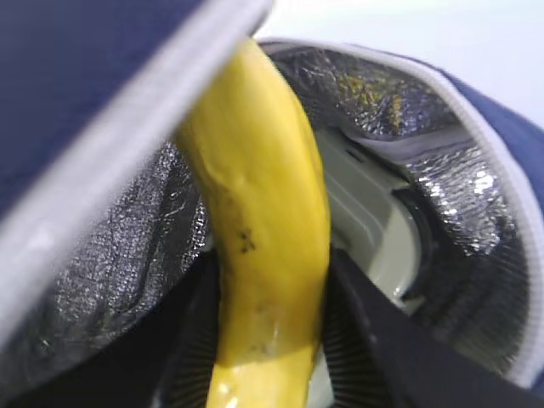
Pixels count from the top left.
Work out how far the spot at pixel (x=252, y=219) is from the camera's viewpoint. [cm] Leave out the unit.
9.3
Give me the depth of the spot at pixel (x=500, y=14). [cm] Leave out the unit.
19.6
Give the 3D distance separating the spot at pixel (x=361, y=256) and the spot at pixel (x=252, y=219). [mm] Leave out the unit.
87
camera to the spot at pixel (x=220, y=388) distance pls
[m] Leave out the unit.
0.099
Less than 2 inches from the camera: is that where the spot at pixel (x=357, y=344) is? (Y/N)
N
